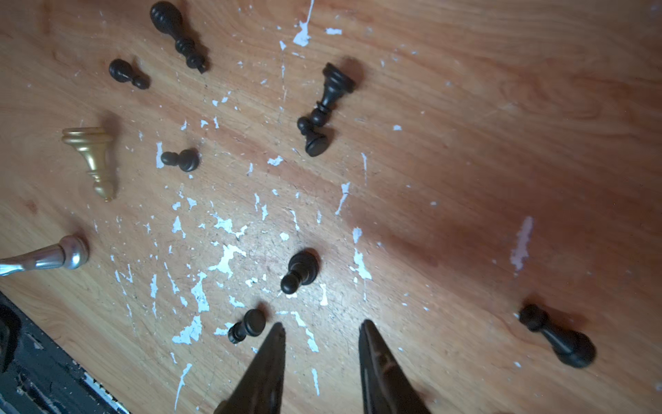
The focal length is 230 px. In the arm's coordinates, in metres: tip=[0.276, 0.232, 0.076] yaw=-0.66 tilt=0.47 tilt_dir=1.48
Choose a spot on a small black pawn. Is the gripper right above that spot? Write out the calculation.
Small black pawn: at (573, 347)
Going straight down, the gripper lands at: (350, 276)
Gap right in the picture ≈ 0.115 m
Gap up in the picture ≈ -0.018 m
Picture right, in the arm's axes = (cos(yaw), sin(yaw)) = (cos(-0.66), sin(-0.66)) = (0.790, -0.613)
Picture up, in the arm's axes = (-sin(yaw), cos(yaw)) = (0.613, 0.790)
Move = gap right * picture right + gap up * picture up = 0.115 * (0.790, -0.613) + (-0.018) * (0.613, 0.790) = (0.080, -0.085) m
New position = tip + move = (0.276, 0.232) + (0.080, -0.085) = (0.356, 0.147) m
Length of the move = sqrt(0.080^2 + (-0.085)^2) = 0.117 m
Lined up (within 0.02 m)? 0.117 >= 0.02, so no
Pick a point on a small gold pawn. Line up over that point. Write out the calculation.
Small gold pawn: at (90, 141)
Going straight down, the gripper lands at: (350, 276)
Gap right in the picture ≈ -0.199 m
Gap up in the picture ≈ 0.087 m
Picture right, in the arm's axes = (cos(yaw), sin(yaw)) = (cos(-0.66), sin(-0.66)) = (0.790, -0.613)
Picture up, in the arm's axes = (-sin(yaw), cos(yaw)) = (0.613, 0.790)
Move = gap right * picture right + gap up * picture up = -0.199 * (0.790, -0.613) + 0.087 * (0.613, 0.790) = (-0.104, 0.191) m
New position = tip + move = (0.276, 0.232) + (-0.104, 0.191) = (0.172, 0.423) m
Length of the move = sqrt((-0.104)^2 + 0.191^2) = 0.217 m
Lined up before the move (within 0.02 m)? 0.217 >= 0.02, so no
